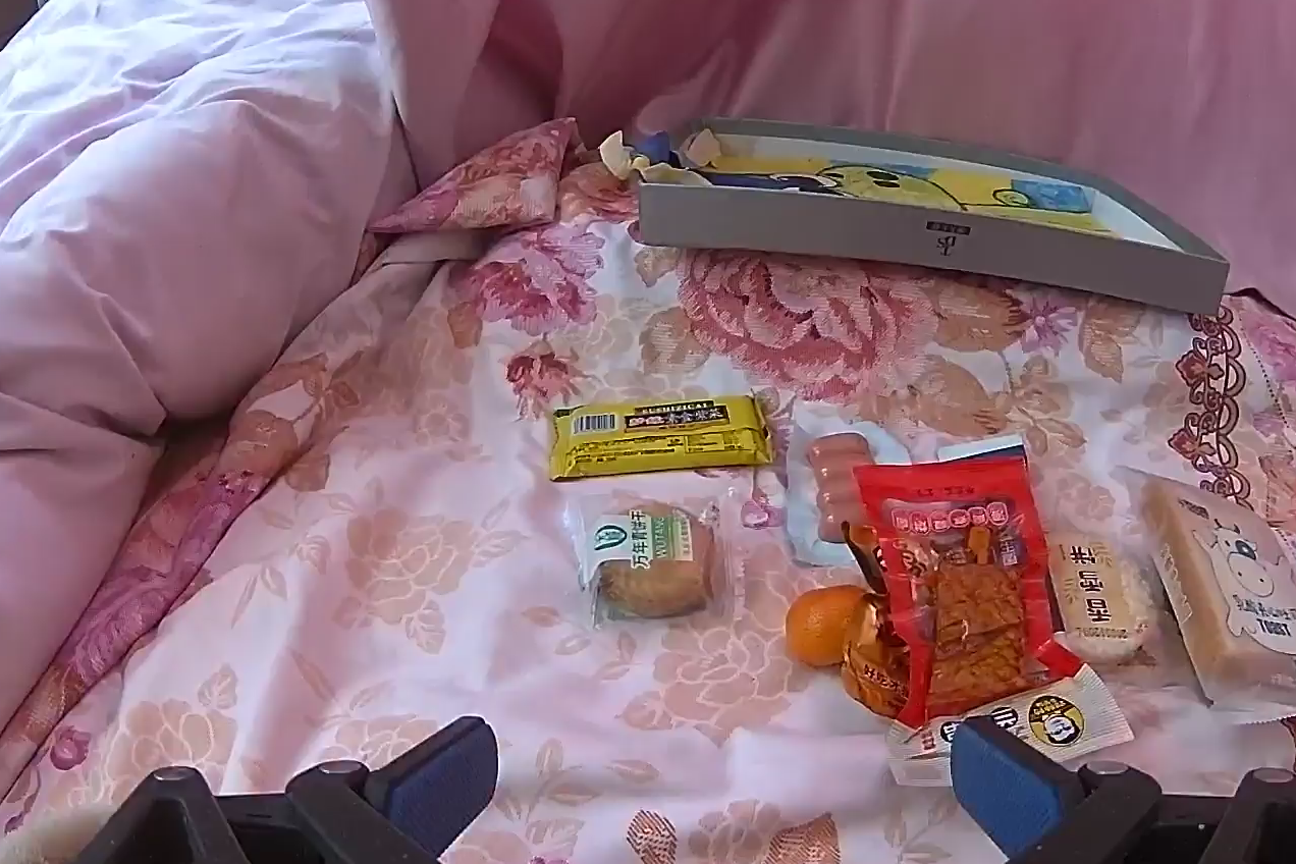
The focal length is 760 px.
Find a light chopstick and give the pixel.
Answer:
Not in this picture.
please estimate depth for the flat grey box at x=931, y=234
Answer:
36.8 cm.
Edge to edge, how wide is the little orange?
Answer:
2.6 cm.
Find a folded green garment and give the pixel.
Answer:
No folded green garment visible.
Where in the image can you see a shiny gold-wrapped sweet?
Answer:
x=870, y=657
